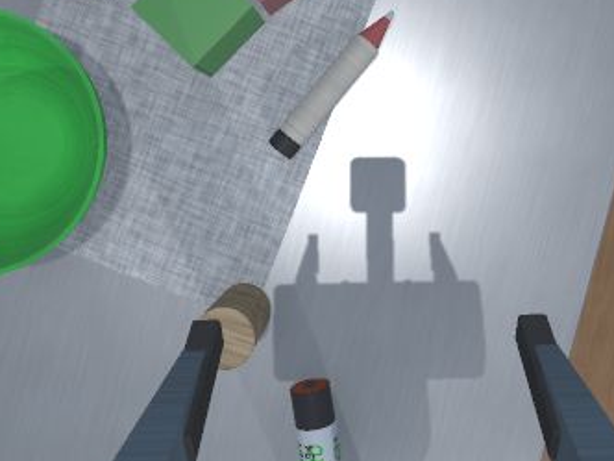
Range to the cylinder @ 239,321 in inches?
around 15 in
Could you work out the distance between the cube @ 198,12 and the spot at pixel 117,208 in inches?
around 6 in
How far into the scene is the cube @ 198,12, counting from the camera in inches?
around 15 in
